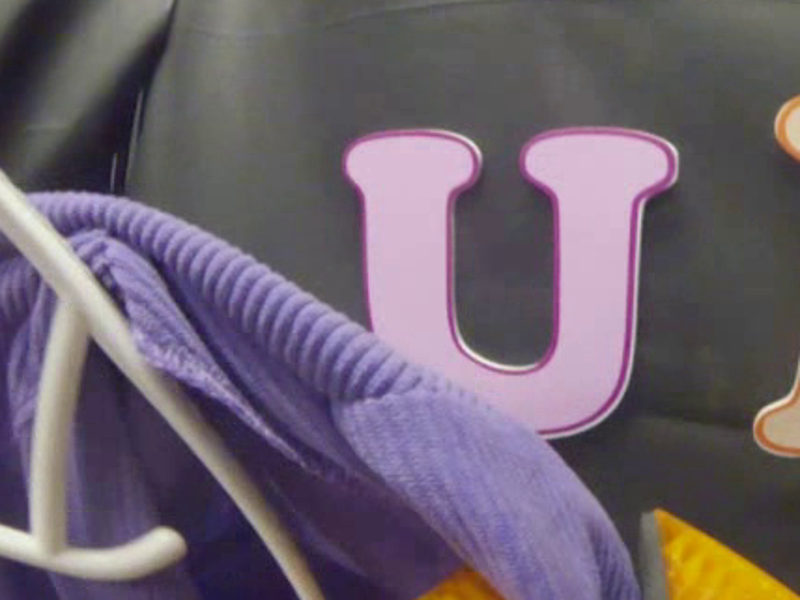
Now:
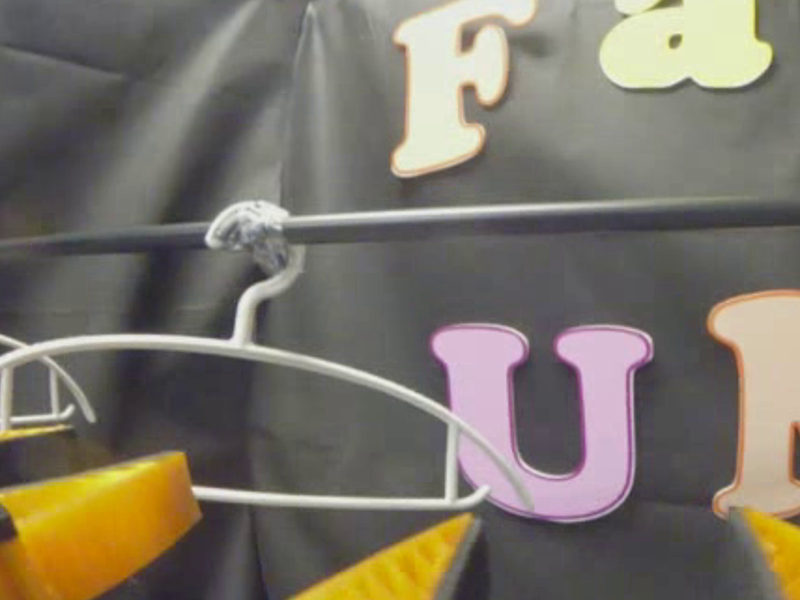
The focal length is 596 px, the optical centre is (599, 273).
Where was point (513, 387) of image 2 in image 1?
[455, 224]
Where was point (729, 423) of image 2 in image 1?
[793, 296]
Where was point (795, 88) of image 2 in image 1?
out of view
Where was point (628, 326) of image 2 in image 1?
[642, 130]
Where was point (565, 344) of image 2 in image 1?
[539, 157]
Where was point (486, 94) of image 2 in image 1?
out of view
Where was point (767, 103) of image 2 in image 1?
out of view
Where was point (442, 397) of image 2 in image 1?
[354, 240]
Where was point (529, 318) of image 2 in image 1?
[489, 122]
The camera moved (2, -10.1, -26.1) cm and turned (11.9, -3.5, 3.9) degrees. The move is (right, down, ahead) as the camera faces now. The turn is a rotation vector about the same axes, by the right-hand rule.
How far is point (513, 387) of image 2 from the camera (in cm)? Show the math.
Same point in image 1: (455, 224)
Lens distortion: too large to triangulate
Depth ≈ 75.7 cm
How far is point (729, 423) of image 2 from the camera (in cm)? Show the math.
Same point in image 1: (793, 296)
Lens distortion: too large to triangulate
Depth ≈ 66.2 cm
